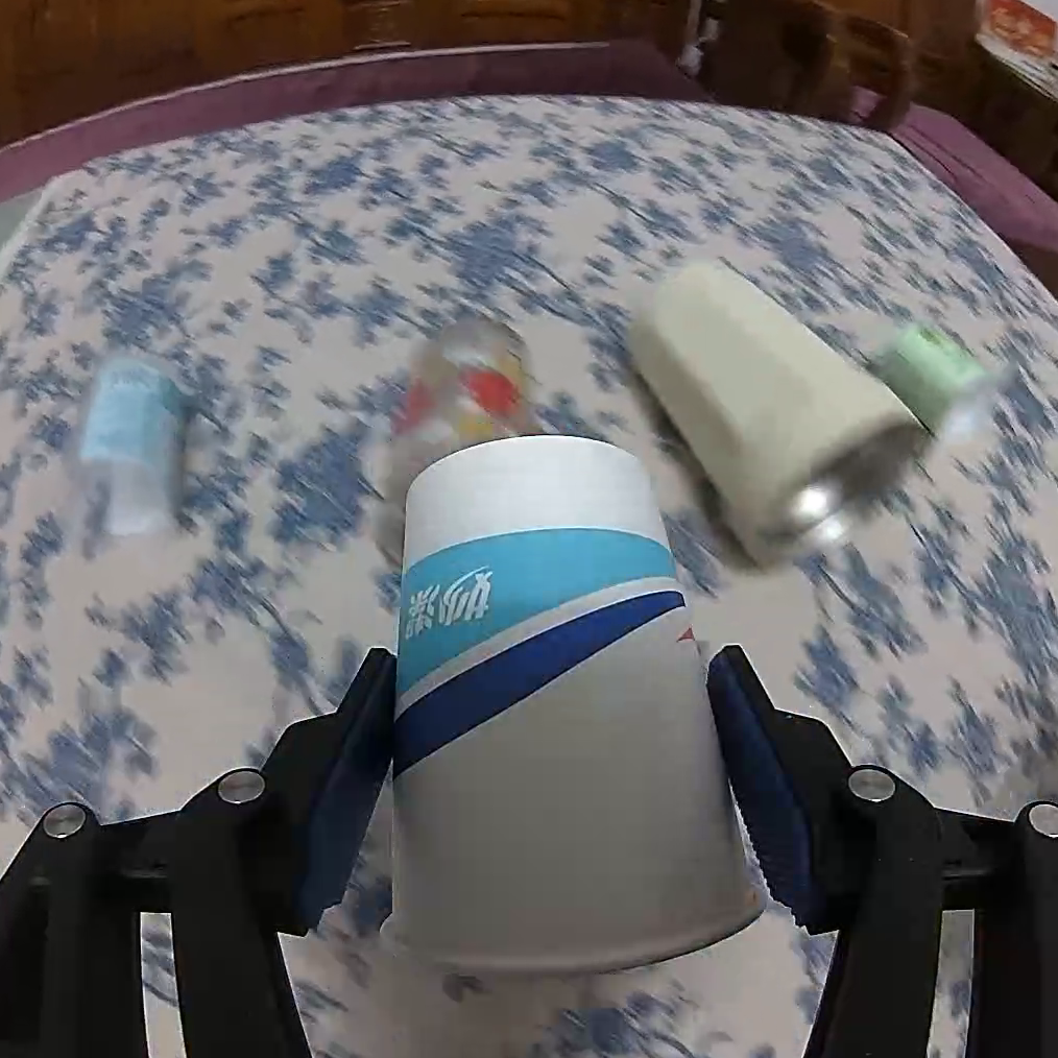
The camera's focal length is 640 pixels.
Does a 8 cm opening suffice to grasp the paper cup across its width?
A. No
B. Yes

B.

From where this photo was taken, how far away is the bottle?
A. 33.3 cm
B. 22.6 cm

B.

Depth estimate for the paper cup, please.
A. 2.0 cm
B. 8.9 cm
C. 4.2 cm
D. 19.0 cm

B.

